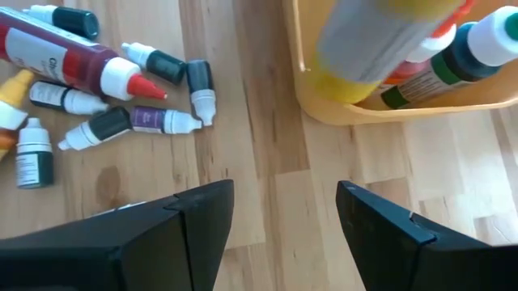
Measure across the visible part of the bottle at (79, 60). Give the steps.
Actual size ≈ 3.2 cm
Endpoints: (70, 85), (88, 40)
Apparent size = √((88 - 70)² + (85 - 40)²) = 48 px
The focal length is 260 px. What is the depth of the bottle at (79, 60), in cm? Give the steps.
Distance = focal length × actual size / apparent size = 260 × 3.2 / 48 = 17.3 cm
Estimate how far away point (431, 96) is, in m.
0.184
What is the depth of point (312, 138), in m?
0.216
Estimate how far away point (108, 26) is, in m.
0.209
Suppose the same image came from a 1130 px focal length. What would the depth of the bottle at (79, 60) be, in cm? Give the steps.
Distance = focal length × actual size / apparent size = 1130 × 3.2 / 48 = 75.3 cm
